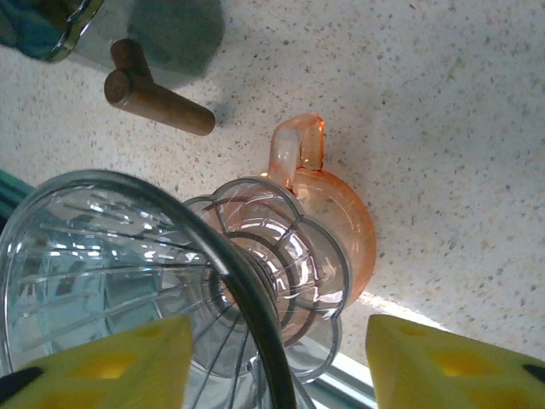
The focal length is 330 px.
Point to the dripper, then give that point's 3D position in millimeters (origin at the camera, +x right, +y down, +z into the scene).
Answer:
(129, 256), at (-52, 18, 120)

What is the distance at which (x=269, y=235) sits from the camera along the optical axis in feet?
0.476

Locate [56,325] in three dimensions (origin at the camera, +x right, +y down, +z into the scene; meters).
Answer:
(-0.075, 0.041, 0.114)

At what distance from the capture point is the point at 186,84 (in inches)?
10.03

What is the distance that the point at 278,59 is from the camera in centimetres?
22.4

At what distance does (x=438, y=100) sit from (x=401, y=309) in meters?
0.131

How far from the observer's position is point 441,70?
189 mm

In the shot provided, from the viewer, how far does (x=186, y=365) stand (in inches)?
3.38

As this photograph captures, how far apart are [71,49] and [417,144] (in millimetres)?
196

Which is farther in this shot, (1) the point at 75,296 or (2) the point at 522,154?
(2) the point at 522,154

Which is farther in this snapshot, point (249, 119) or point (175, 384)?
point (249, 119)

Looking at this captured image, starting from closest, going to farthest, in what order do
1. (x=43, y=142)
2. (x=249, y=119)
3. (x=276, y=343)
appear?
(x=276, y=343) < (x=249, y=119) < (x=43, y=142)

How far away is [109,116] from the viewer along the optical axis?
0.289 m

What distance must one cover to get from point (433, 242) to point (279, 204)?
115 mm

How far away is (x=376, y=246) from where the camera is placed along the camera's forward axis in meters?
0.216

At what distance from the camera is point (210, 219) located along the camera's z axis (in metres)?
0.152

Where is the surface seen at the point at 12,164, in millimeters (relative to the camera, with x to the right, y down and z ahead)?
(-277, -47, 350)

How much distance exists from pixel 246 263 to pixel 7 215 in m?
0.412

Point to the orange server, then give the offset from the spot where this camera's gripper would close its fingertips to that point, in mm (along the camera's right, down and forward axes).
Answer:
[345,214], offset (44, -31, 117)
